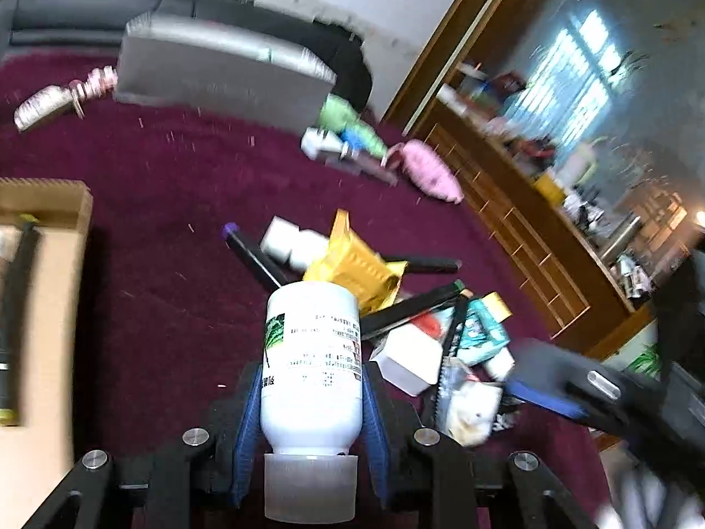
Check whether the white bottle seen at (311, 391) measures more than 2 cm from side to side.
Yes.
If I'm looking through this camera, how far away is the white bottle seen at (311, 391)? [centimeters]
9.7
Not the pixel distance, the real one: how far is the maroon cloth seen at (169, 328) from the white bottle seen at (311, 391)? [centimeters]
13.2
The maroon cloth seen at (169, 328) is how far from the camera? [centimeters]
19.7
